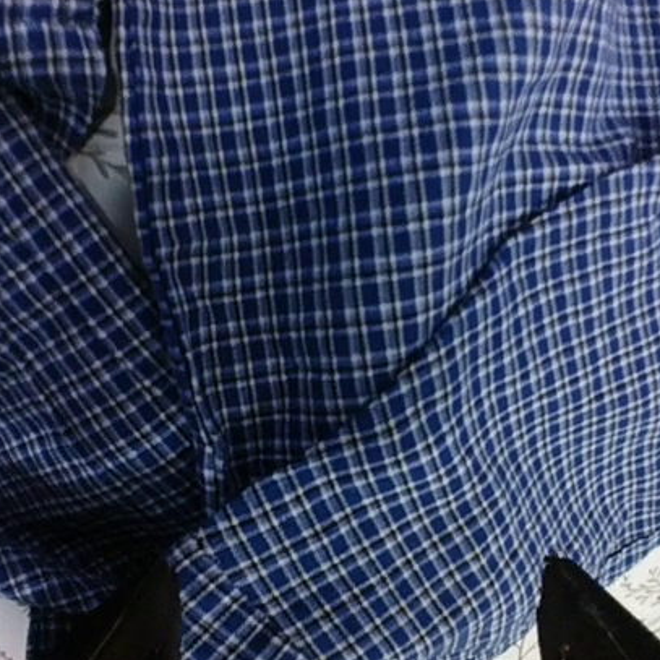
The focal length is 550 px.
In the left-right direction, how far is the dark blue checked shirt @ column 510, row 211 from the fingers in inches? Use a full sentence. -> Measured left/right from the fingertips, the dark blue checked shirt sits 1.4 inches to the right.
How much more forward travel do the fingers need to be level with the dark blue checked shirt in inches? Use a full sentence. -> In the gripper's forward direction, the gap from the tips to the dark blue checked shirt measures 2.6 inches.
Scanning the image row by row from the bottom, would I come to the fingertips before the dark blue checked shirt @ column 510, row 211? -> Yes.
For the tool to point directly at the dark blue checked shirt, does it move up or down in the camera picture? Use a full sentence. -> Judging by the wrist camera, the tool tip reaches alignment with the dark blue checked shirt by moving up.
